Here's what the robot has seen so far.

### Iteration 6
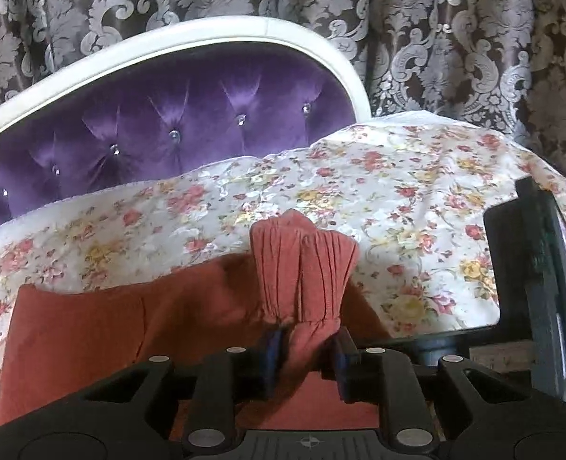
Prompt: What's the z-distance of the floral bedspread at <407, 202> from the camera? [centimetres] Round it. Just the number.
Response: 41

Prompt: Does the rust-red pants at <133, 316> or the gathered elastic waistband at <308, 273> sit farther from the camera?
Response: rust-red pants


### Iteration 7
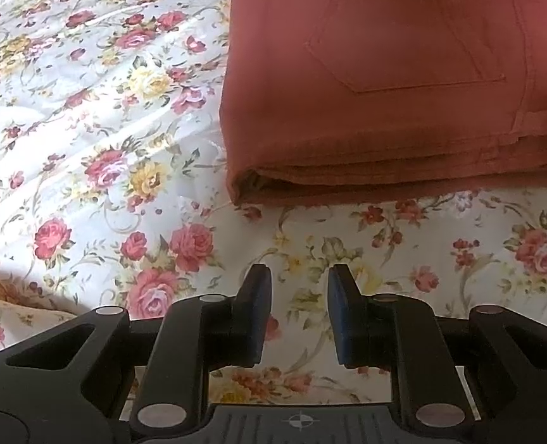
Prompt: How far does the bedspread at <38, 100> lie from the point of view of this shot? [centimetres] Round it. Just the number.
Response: 31

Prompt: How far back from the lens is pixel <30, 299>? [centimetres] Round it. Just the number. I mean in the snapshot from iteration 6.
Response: 28

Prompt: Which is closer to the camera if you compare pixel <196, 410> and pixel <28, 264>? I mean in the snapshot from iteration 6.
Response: pixel <196, 410>

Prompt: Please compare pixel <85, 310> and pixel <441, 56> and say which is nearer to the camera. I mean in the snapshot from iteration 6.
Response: pixel <85, 310>

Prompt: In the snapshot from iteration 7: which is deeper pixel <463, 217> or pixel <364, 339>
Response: pixel <463, 217>

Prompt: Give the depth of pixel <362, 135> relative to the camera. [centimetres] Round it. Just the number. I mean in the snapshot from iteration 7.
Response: 23

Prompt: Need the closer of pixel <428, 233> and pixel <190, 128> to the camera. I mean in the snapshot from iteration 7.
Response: pixel <428, 233>

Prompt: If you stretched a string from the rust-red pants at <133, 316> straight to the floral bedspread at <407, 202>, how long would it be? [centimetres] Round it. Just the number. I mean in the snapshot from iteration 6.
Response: 32

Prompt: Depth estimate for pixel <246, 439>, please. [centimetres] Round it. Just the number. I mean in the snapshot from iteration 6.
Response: 6

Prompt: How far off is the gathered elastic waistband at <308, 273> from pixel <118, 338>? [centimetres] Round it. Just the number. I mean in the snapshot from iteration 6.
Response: 18

